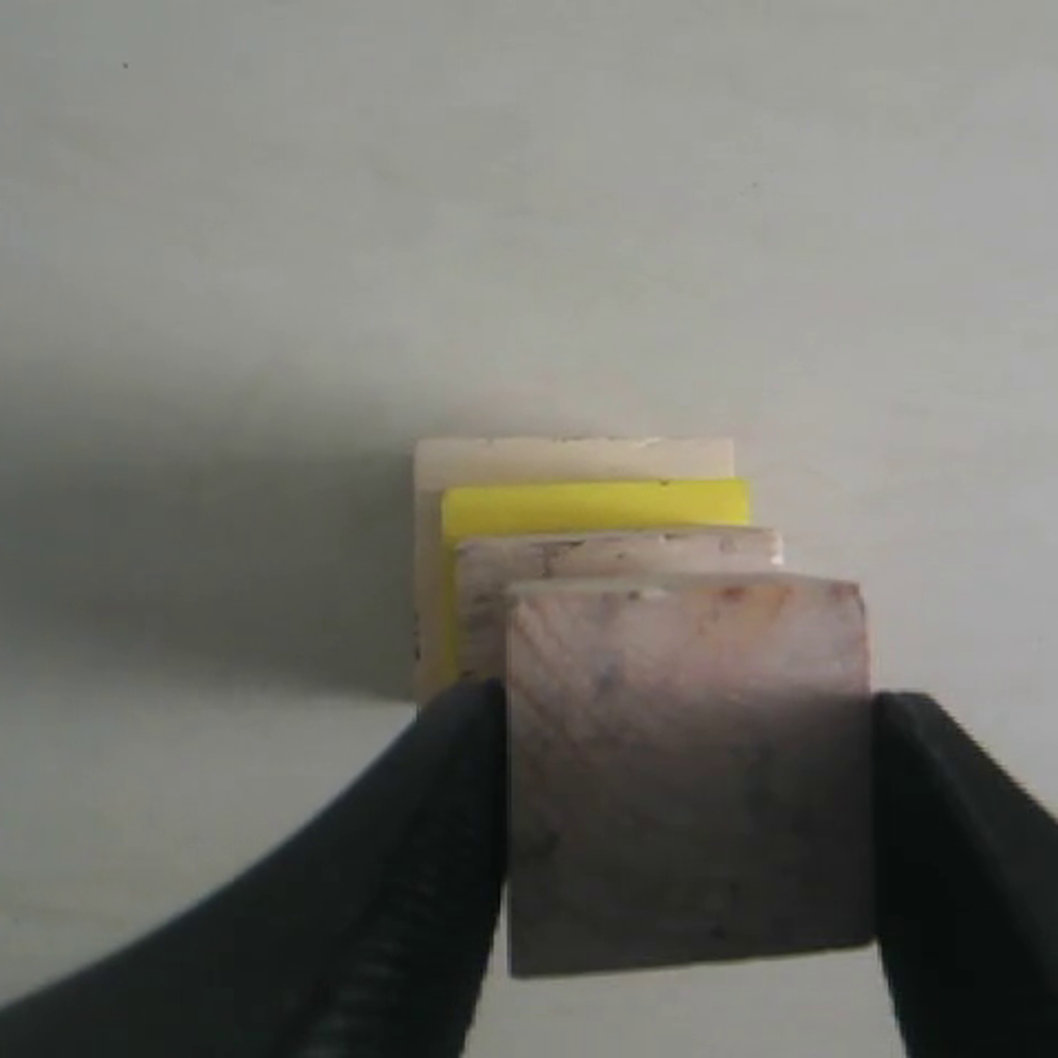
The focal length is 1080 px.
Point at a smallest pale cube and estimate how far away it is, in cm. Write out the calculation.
Location: (695, 721)
Endpoints: (686, 576), (692, 962)
Apparent span = √((692 − 686)² + (962 − 576)²) = 386 px
Real span ≈ 3.8 cm
Distance from the camera = focal length × real span / apparent span = 1080 × 3.8 / 386 = 10.6 cm
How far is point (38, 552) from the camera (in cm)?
31.8
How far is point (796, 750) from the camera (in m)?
0.10
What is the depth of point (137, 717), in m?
0.32
